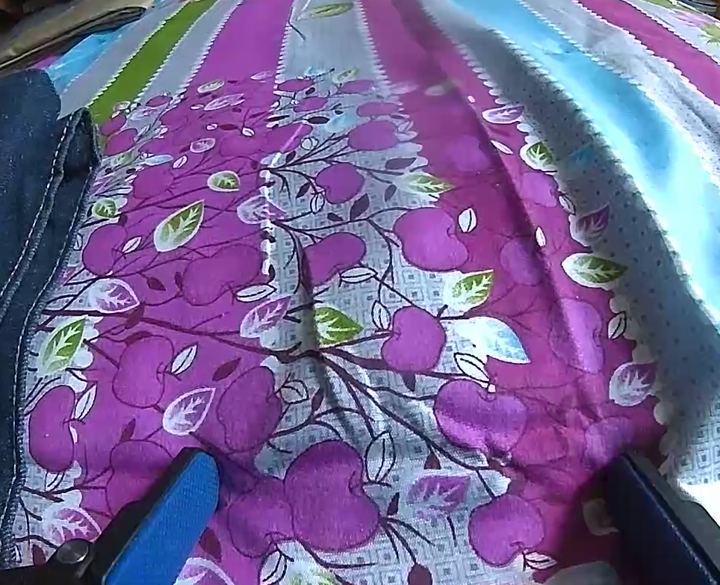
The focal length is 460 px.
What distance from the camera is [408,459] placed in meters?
0.096

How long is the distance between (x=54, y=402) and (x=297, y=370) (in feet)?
0.260

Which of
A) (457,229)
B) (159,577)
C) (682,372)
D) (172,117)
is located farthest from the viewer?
(172,117)

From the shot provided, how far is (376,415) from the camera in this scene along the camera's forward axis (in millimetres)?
104

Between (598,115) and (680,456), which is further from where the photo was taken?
(598,115)

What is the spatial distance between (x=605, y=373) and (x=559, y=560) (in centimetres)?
4.9

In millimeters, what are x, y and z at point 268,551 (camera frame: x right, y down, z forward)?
(-21, 55, 87)

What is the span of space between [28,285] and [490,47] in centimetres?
25.3

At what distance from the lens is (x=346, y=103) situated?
0.647ft

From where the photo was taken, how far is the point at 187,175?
0.175 meters

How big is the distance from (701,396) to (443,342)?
0.228 feet

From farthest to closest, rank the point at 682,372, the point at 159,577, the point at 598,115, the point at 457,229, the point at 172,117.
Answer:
the point at 172,117, the point at 598,115, the point at 457,229, the point at 682,372, the point at 159,577

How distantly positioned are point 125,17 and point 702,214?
0.549 m

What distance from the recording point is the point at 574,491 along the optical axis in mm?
87

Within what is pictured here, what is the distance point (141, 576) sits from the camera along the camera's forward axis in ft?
0.218

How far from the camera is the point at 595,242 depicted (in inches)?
5.11

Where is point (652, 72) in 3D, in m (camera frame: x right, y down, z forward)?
(0.168, -0.135, 0.208)

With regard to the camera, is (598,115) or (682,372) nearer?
(682,372)

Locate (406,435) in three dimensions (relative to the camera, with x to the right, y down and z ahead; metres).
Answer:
(0.010, 0.032, 0.100)

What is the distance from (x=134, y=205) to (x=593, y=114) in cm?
19.2

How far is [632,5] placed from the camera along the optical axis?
321 millimetres

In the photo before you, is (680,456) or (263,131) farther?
(263,131)

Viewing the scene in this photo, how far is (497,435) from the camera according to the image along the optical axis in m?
0.097
